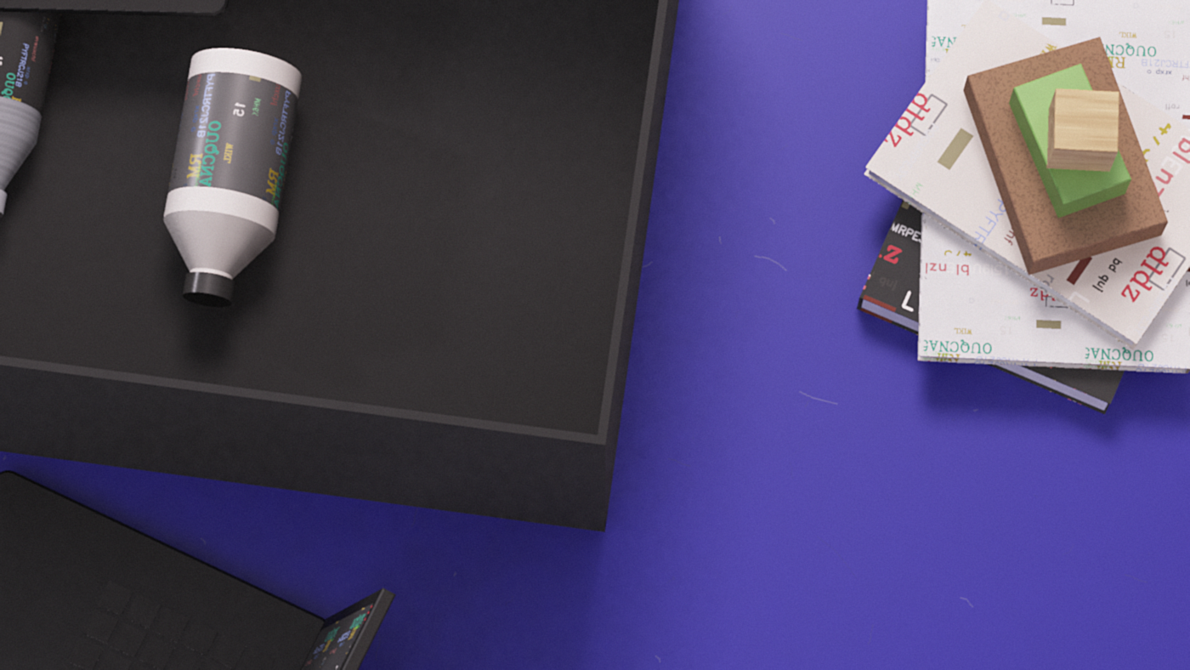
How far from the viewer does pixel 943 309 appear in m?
2.23

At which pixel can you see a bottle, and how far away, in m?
(229,166), 2.215 m

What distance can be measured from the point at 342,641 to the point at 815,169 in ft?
1.49

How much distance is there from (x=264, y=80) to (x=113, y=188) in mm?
127

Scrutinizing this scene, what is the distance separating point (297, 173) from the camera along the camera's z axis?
89.99 inches

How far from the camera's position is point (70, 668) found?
2192 millimetres

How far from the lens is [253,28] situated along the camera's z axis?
2.31m

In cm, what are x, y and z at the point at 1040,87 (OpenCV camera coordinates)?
(26.5, -14.7, 218.7)

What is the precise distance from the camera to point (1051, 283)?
2.21 m

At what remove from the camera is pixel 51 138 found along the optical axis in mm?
2292

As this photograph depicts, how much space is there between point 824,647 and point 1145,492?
21.8 cm

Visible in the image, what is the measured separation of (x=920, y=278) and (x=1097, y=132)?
162 mm

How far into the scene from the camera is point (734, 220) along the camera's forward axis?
2280 mm

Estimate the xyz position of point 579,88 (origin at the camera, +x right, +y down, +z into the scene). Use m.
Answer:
(-0.010, -0.154, 2.300)

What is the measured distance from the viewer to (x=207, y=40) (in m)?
2.31
